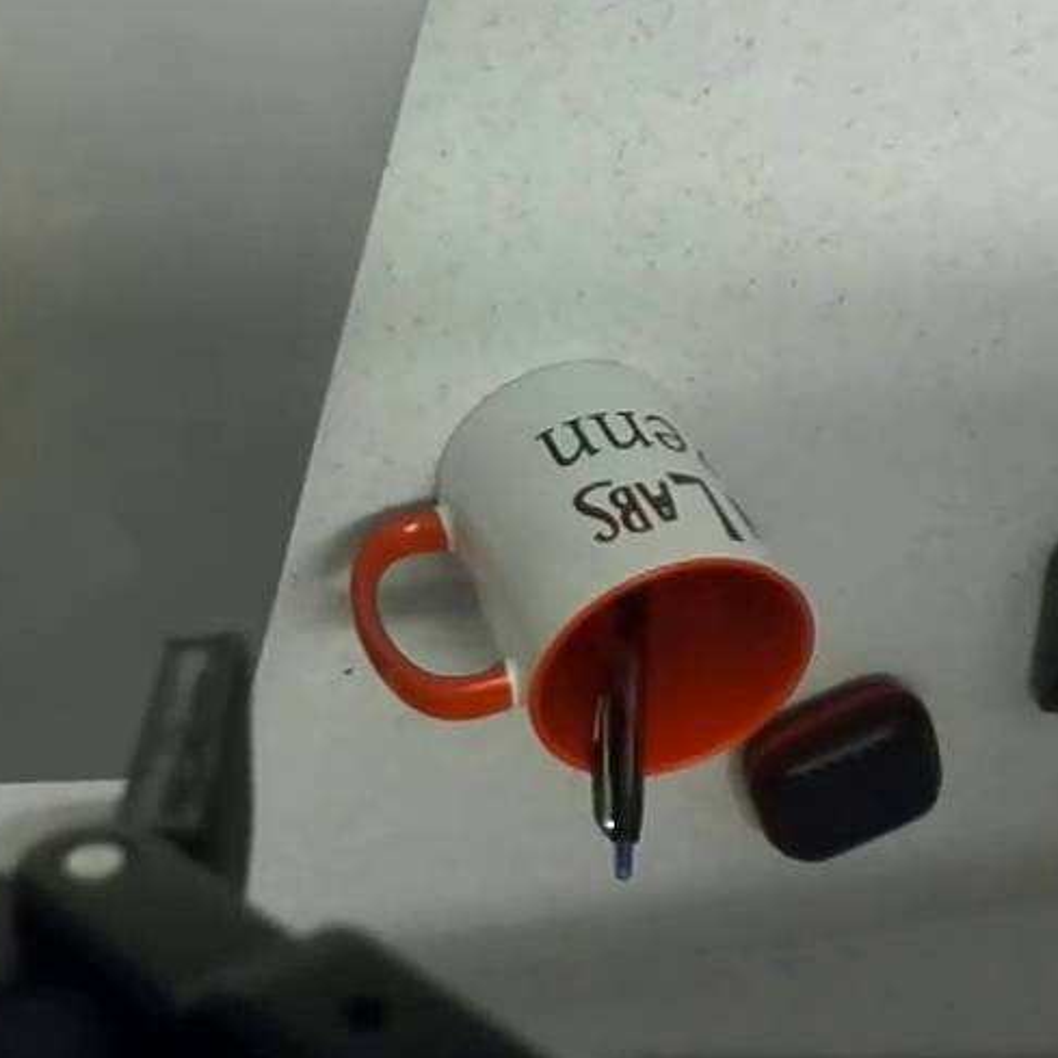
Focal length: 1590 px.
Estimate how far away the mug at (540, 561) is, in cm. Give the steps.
True span ≈ 12.1 cm
Edges: (452, 434), (682, 765)
Apparent span = √((682 - 452)² + (765 - 434)²) = 403 px
Distance = focal length · true span / apparent span = 1590 · 12.1 / 403 = 47.7 cm
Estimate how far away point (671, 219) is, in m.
0.468
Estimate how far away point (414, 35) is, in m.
0.395
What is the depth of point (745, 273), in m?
0.485
